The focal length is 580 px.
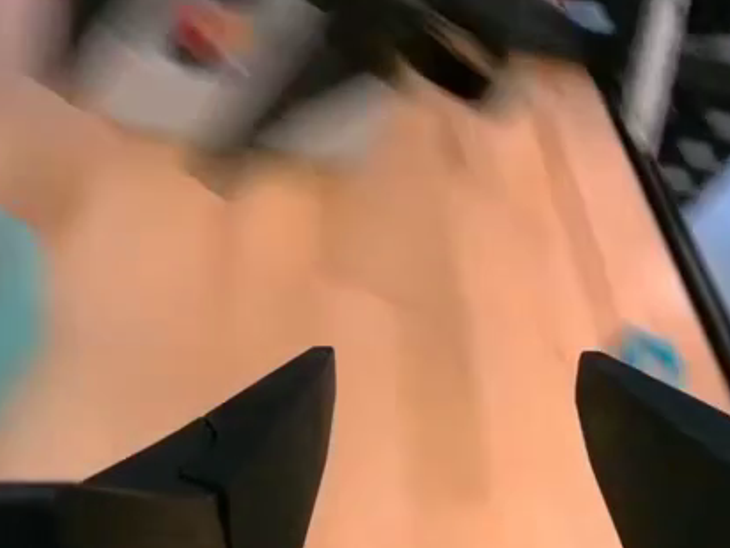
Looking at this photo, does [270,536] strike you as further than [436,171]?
No

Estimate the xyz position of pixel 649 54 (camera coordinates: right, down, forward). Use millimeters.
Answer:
(265, -205, 516)

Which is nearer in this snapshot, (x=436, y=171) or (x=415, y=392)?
(x=415, y=392)

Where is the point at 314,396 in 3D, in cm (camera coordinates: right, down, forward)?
(-0.8, 1.9, 9.0)

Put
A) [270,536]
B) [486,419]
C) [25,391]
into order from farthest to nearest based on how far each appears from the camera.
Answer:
1. [486,419]
2. [25,391]
3. [270,536]

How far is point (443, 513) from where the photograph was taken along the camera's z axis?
0.941 feet

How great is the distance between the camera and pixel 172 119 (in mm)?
394

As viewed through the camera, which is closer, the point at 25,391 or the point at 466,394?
the point at 25,391

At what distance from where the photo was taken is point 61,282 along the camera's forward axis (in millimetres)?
316

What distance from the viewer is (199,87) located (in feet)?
1.220

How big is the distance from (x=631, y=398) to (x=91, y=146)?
0.377 meters

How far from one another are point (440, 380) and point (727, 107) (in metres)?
0.525

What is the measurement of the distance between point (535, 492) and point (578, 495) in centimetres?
2.6

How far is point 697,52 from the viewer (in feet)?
2.089

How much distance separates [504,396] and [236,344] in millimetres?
156

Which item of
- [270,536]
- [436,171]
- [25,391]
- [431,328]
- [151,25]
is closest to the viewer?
[270,536]

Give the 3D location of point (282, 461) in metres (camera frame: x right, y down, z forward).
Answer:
(-0.011, 0.025, 0.077)

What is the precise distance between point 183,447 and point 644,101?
1.854ft

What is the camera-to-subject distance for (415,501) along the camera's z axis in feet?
0.943

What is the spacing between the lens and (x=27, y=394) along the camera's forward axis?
10.94 inches

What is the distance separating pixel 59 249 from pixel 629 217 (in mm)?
414

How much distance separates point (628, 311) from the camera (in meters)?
0.398

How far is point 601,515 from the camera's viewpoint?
0.995 ft
